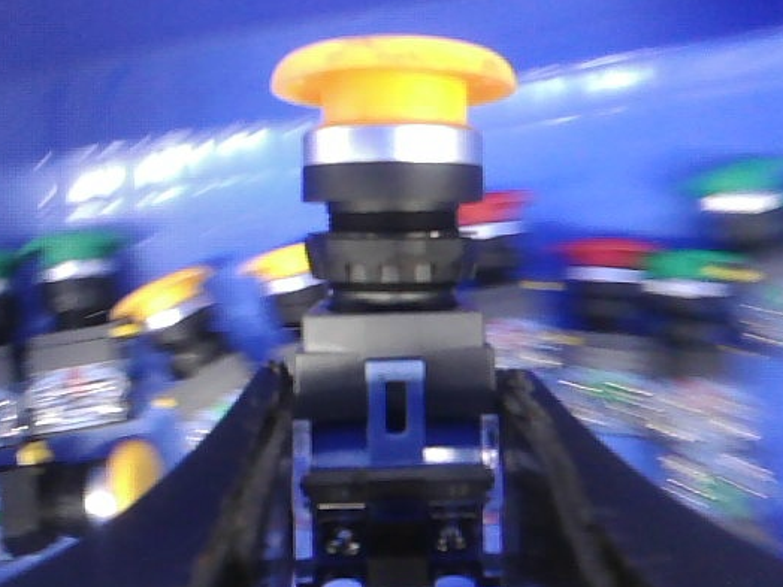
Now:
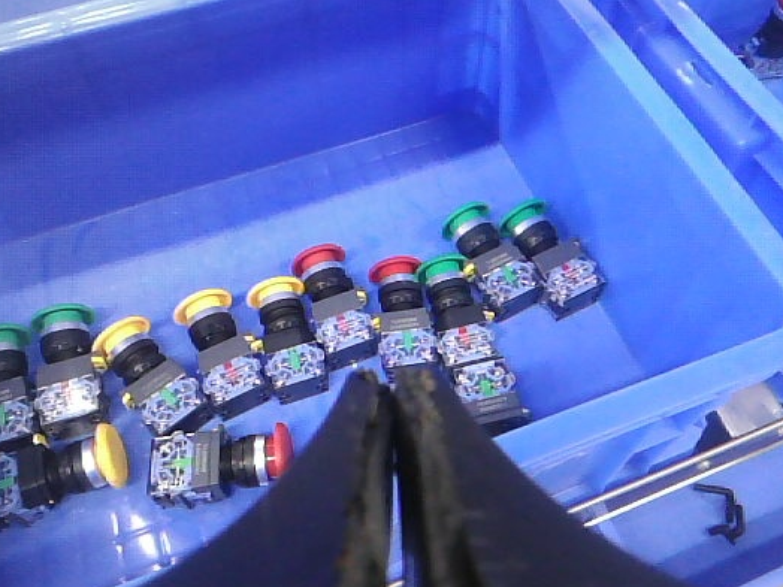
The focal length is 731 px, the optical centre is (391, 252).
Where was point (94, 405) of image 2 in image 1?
[117, 408]
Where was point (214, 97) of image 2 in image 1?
out of view
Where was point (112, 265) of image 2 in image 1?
[153, 149]
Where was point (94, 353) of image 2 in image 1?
[120, 321]
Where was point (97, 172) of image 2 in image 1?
[134, 0]
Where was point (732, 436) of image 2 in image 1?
out of view
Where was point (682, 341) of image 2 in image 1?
out of view
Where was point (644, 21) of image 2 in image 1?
out of view
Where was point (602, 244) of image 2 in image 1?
out of view
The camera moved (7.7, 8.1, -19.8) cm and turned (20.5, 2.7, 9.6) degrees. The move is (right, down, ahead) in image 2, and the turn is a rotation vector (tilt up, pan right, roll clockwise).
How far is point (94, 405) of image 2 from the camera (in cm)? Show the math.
In image 1: (117, 408)
Lens distortion: small
With the camera's turn undone = (117, 408) rotated by (-20.5, -2.7, -9.6) degrees = (85, 784)
Parallax in y = 784 - 405 = 379 px
Pixels from centre = 784 - 252 = 532 px
Depth = (focal length * move down - pixels from centre * move ahead) / parallax = (731 * 8.1 - 532 * (-19.8)) / 379 = (5921.1 - (-10533.6)) / 379 = 16454.7 / 379 = 43.4 cm
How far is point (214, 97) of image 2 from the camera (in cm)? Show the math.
In image 1: out of view, so can't triangulate
Estimated depth ≈ 48.6 cm
